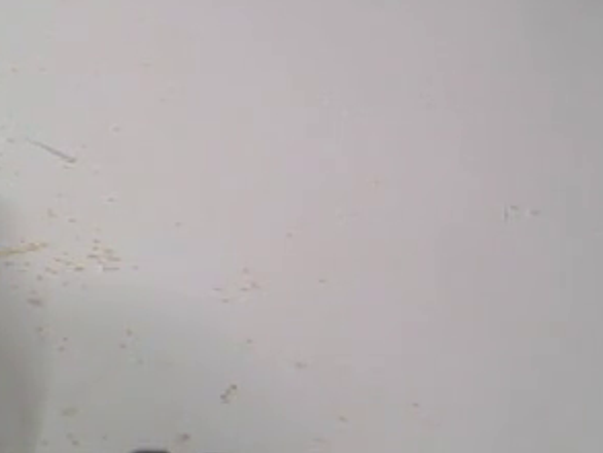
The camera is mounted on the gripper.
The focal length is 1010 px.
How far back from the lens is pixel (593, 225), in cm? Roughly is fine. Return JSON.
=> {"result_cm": 45}
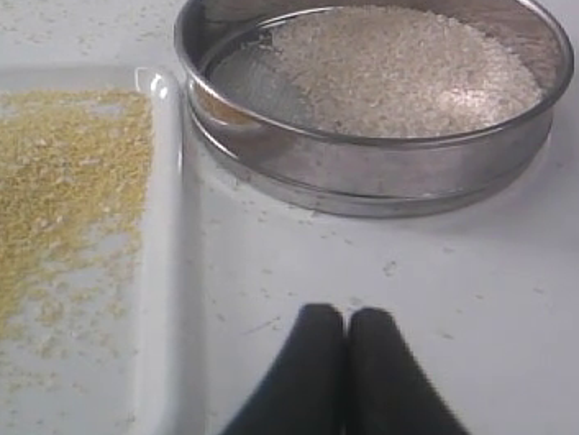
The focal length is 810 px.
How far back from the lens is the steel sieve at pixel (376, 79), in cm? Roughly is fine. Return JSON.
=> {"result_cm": 47}
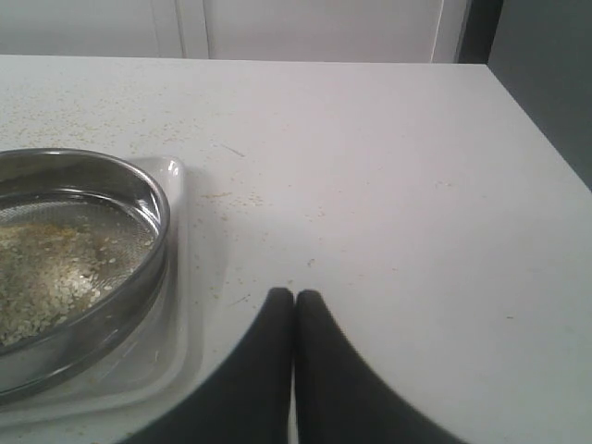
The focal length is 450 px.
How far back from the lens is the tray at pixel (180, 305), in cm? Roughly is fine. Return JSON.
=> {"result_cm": 32}
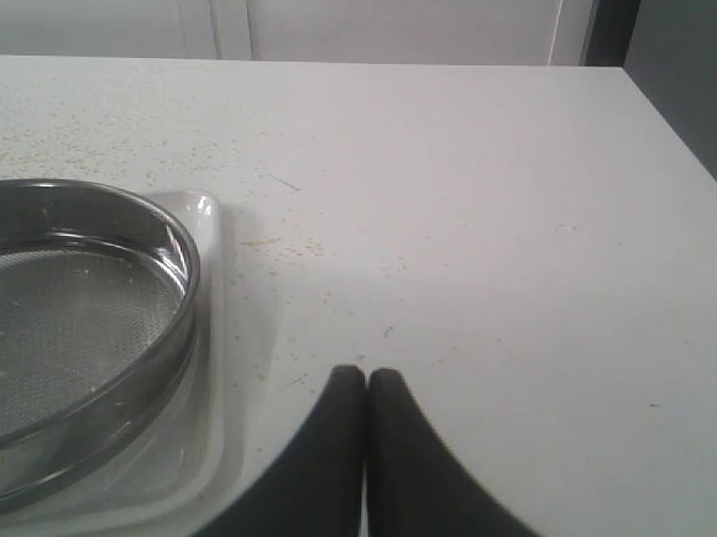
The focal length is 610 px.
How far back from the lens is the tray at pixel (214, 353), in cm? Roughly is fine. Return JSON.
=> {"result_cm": 34}
